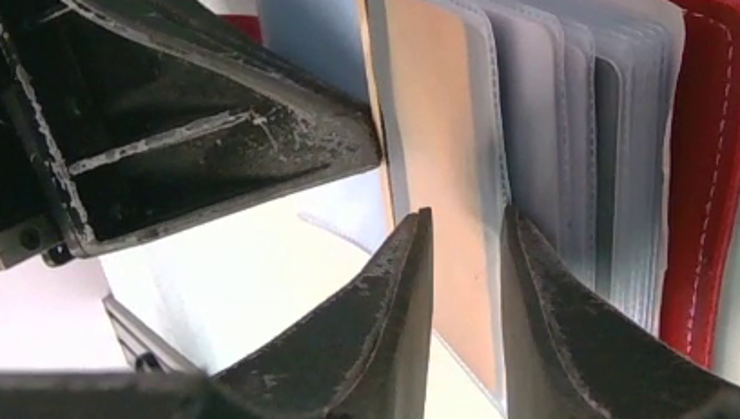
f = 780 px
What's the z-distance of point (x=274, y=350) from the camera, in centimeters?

8.7 centimeters from the camera.

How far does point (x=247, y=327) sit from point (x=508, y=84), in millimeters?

approx 298 millimeters

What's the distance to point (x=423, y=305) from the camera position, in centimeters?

Close to 12.4 centimeters.

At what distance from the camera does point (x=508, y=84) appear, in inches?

I'd estimate 5.3 inches.

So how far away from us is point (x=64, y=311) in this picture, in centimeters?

Estimated at 79.4 centimeters.

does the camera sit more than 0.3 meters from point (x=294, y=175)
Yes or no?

No

